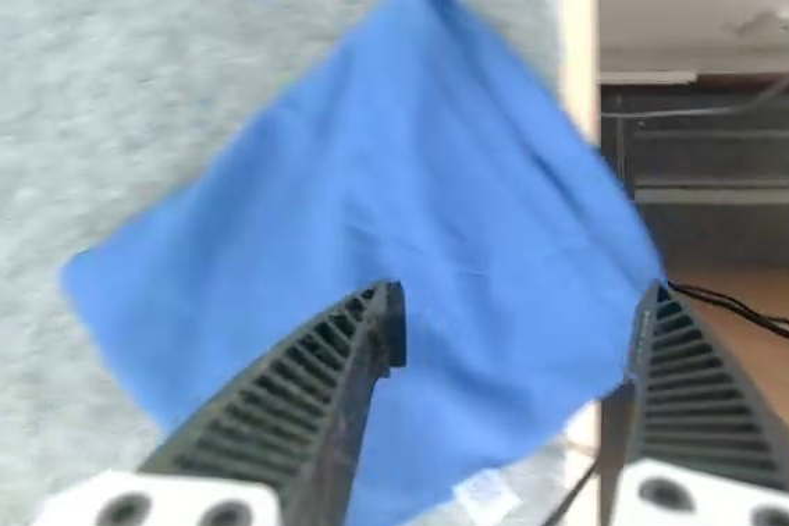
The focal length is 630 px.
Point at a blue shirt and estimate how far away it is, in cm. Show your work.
Position in the image: (405, 228)
Edge pixels: (245, 128), (521, 458)
Apparent size = √((521 − 245)² + (458 − 128)²) = 430 px
True size ≈ 16.5 cm
Distance = focal length × true size / apparent size = 630 × 16.5 / 430 = 24.2 cm
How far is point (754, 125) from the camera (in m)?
0.989
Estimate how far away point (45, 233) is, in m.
0.271
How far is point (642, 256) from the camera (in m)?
0.238
